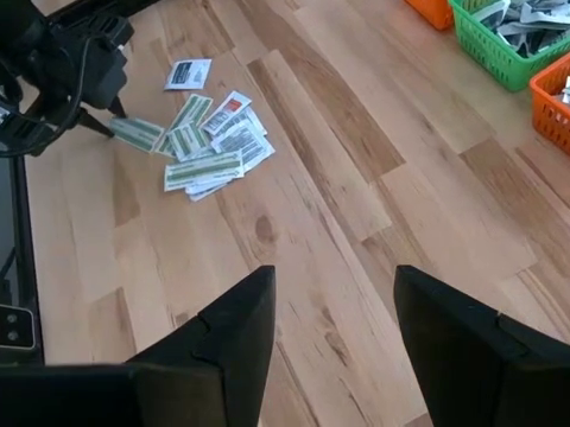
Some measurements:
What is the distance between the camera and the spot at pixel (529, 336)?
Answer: 0.063 meters
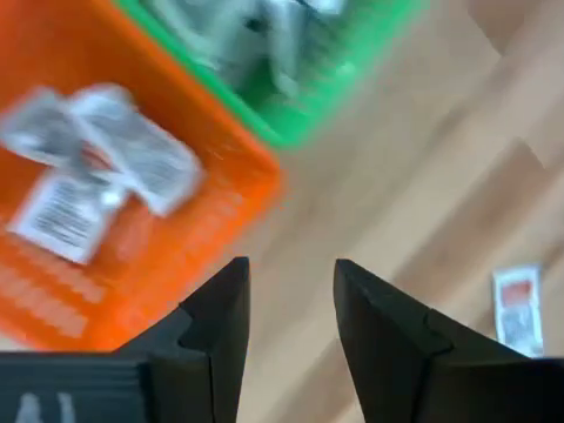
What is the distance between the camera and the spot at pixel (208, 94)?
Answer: 0.128 meters
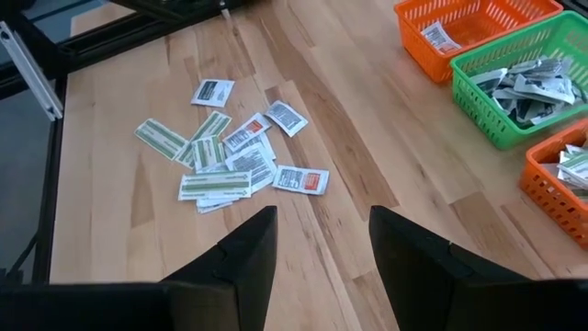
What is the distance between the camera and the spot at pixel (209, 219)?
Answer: 0.345 meters
